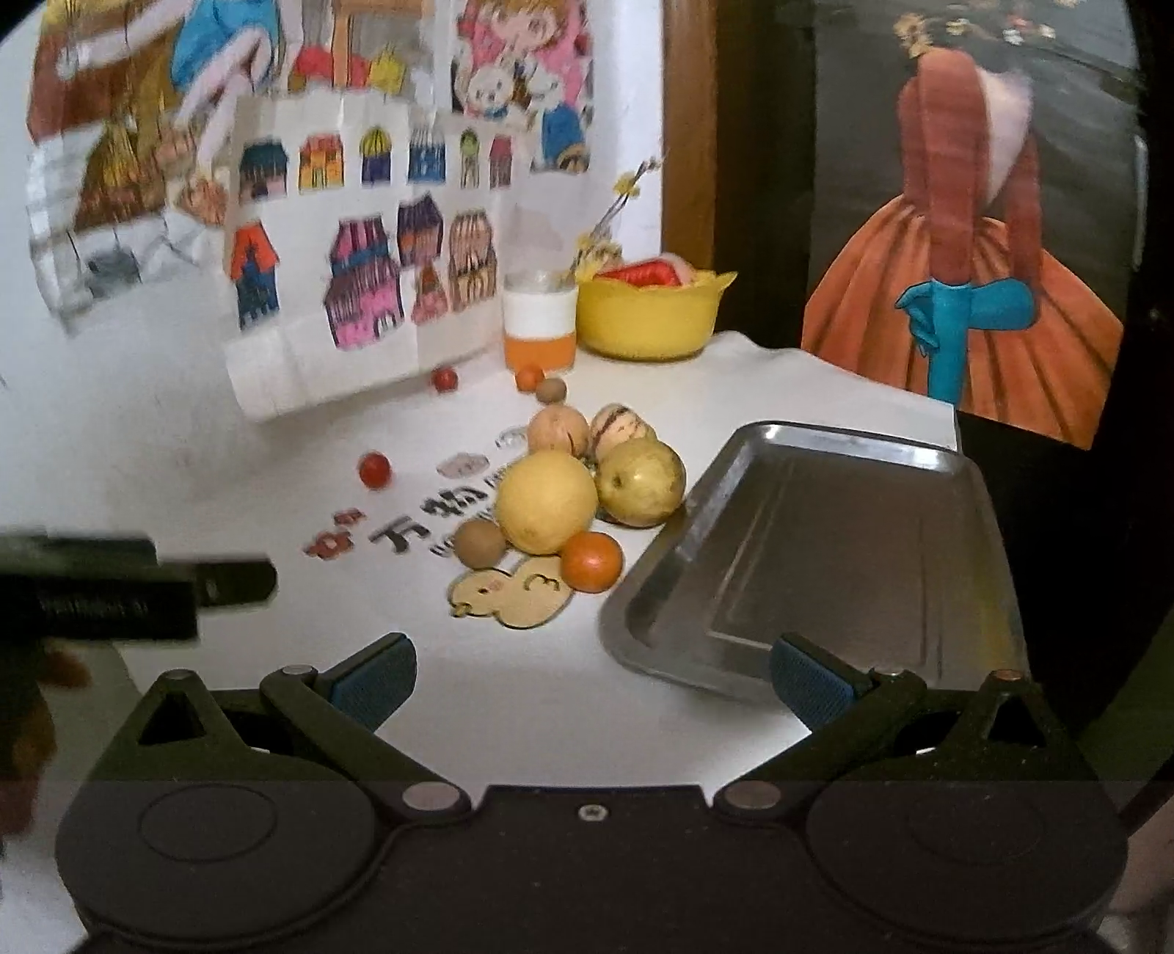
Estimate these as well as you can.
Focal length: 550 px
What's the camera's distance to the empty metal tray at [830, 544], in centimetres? 31 centimetres
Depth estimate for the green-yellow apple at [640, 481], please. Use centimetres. 30 centimetres
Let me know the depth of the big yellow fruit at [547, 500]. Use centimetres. 28 centimetres
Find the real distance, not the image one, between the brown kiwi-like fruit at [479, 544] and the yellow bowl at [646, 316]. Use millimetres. 385 millimetres
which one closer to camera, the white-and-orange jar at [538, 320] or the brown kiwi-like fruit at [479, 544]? the brown kiwi-like fruit
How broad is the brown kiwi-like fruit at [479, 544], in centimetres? 3 centimetres
